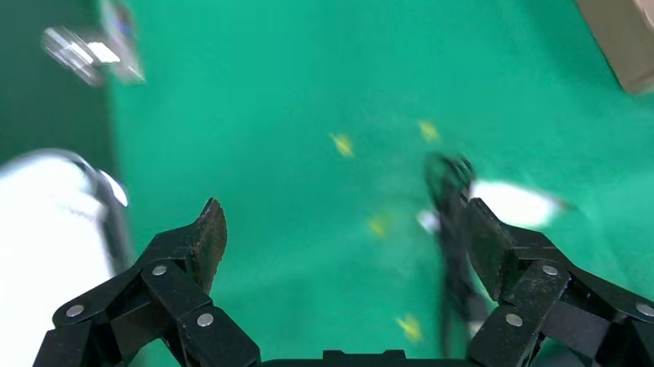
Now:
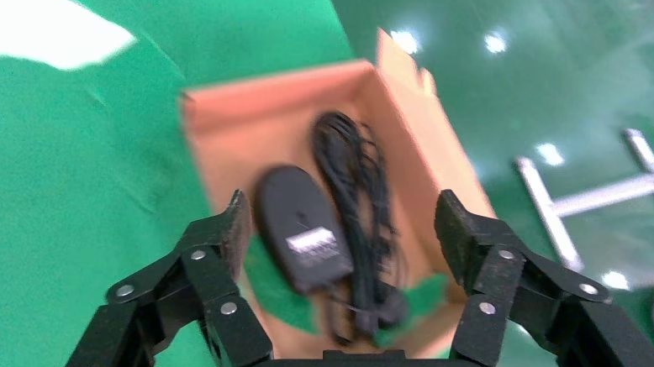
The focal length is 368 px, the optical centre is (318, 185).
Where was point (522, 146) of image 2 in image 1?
out of view
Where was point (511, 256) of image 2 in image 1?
on the gripper
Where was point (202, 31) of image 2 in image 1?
out of view
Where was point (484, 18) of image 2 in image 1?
out of view
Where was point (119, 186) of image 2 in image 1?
out of view
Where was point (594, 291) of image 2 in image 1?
on the gripper
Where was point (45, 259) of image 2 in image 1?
out of view
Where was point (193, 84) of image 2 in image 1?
out of view
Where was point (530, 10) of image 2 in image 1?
out of view
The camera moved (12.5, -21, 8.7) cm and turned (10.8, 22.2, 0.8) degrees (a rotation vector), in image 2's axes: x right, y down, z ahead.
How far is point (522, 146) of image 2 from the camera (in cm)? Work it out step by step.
Same point in image 1: out of view, so can't triangulate
Depth by eye ≈ 51.0 cm
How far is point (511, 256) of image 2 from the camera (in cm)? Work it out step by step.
Same point in image 1: it moves with the camera, so can't triangulate
Depth by eye ≈ 10.6 cm
